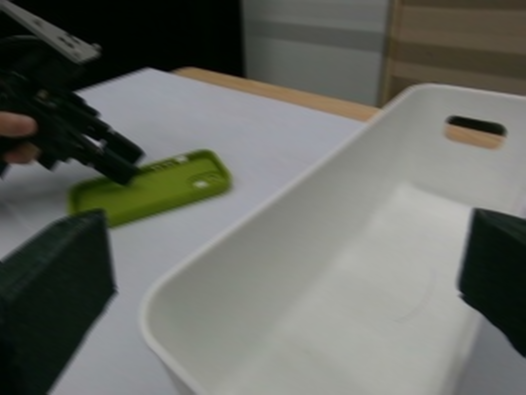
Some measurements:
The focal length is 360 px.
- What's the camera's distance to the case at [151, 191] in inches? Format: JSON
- {"estimate_in": 13.8}
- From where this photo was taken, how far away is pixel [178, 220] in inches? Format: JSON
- {"estimate_in": 12.4}
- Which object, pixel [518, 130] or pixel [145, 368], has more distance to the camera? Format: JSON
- {"estimate": "pixel [518, 130]"}
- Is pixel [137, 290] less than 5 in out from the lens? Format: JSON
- {"estimate": false}
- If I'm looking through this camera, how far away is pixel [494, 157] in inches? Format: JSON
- {"estimate_in": 10.8}
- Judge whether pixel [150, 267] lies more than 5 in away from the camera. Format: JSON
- {"estimate": true}
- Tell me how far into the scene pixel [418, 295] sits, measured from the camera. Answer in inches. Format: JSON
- {"estimate_in": 9.2}
